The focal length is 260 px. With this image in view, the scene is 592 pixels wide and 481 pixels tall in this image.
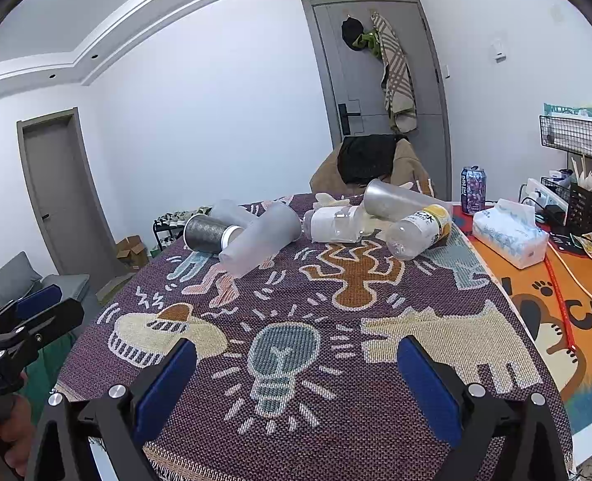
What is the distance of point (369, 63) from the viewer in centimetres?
143.2

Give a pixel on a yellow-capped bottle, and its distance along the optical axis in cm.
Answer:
(419, 229), 35.4 cm

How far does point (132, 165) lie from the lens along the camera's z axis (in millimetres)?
2031

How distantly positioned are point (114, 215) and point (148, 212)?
0.550m

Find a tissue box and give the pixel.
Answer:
[511,234]

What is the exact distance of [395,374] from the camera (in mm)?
201

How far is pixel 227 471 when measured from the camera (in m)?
0.135

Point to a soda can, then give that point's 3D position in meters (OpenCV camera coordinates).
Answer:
[473,184], at (0.401, -0.138, 0.467)

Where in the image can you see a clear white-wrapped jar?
(337, 225)

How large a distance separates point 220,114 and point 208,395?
2001 mm

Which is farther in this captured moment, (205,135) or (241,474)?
(205,135)

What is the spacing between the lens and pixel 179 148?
1923mm

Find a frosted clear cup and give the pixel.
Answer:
[260,240]

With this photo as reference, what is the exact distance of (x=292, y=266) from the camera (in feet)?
1.397

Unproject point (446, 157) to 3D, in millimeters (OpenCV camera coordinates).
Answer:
(1123, -650, 1610)

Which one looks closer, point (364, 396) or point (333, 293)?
point (364, 396)

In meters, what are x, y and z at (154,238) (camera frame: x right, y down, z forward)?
(-1.478, -0.048, 2.368)

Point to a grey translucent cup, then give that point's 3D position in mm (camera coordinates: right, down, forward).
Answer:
(395, 200), at (205, -85, 497)

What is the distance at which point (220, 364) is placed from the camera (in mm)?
251

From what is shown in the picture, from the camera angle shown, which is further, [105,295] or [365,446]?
[105,295]

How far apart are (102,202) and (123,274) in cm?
88.3

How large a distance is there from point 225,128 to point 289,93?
563mm

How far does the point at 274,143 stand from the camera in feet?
5.984
